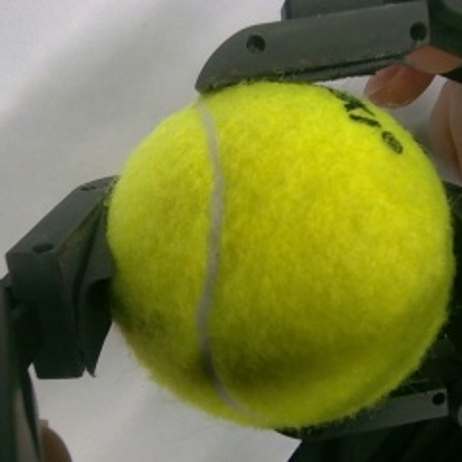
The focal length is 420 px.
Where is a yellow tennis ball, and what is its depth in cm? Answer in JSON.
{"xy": [272, 251], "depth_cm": 6.3}
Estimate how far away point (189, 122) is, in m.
0.07
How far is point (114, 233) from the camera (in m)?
0.08
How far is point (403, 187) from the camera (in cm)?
6.8
